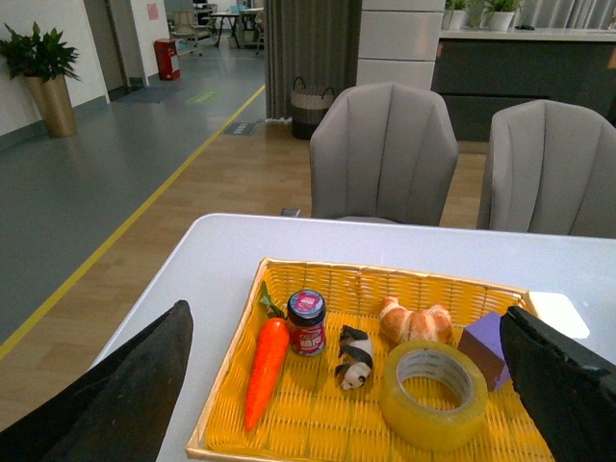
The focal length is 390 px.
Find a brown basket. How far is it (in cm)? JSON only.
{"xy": [313, 421], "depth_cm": 42.2}
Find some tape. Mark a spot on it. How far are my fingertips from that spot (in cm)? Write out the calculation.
Where the fingertips would meet: at (341, 317), depth: about 10.2 cm
Tape: at (428, 428), depth: about 37.7 cm
Forward = object depth - fingertip depth = 37.7 - 10.2 = 27.5 cm
Right of the fingertips: about 11.1 cm
Down from the fingertips: about 16.9 cm
Straight-line distance = sqrt(forward^2 + right^2 + down^2) = sqrt(27.5^2 + 11.1^2 + 16.9^2) = 34.1 cm
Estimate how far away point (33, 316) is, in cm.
156.9
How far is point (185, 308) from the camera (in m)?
0.097
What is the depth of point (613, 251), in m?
0.753
